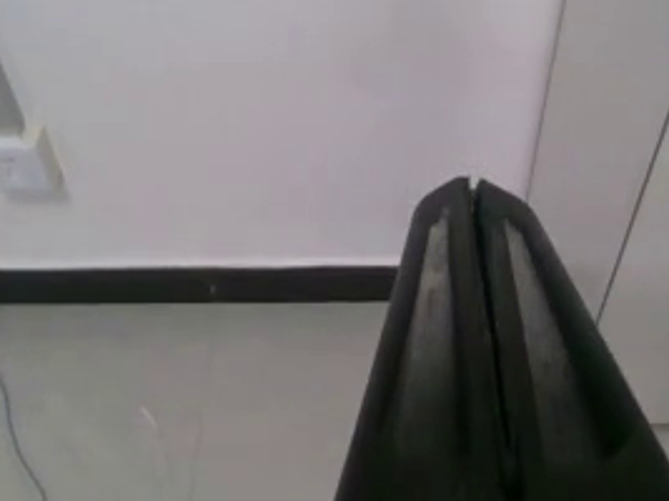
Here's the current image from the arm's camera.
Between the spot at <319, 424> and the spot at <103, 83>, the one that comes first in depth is the spot at <103, 83>.
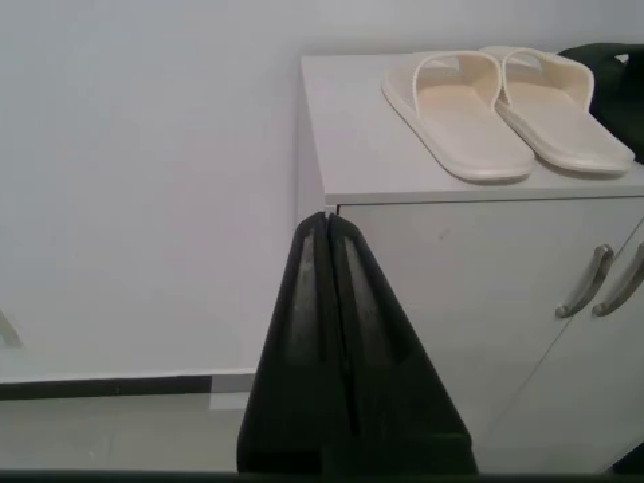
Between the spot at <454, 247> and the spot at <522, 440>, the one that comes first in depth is the spot at <454, 247>.
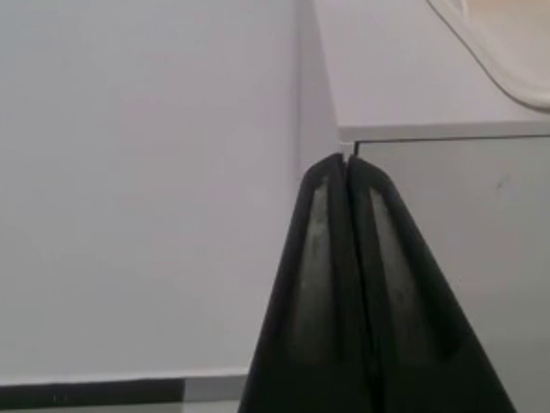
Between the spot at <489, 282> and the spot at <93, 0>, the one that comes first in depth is the spot at <489, 282>.
